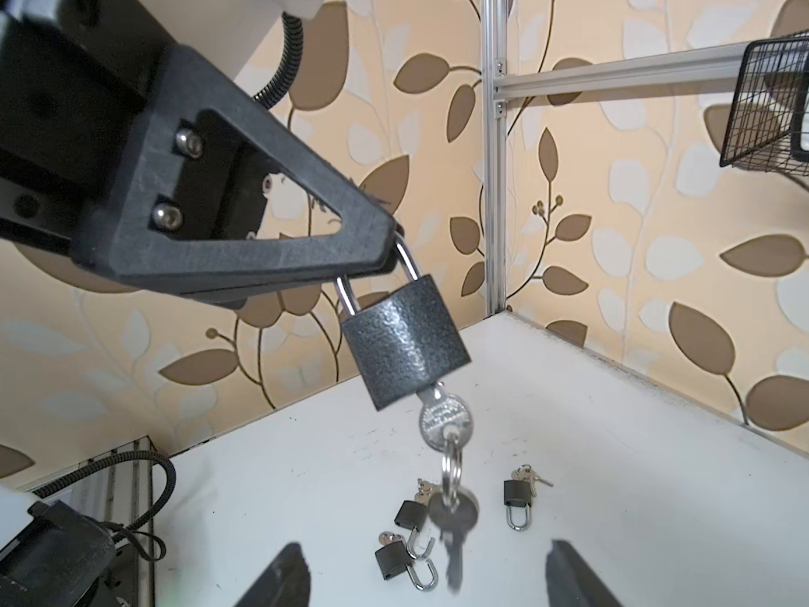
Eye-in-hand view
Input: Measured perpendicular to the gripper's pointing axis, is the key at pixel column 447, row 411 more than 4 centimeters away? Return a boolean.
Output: false
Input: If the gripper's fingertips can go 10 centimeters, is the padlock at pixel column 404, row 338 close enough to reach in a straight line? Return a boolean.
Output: true
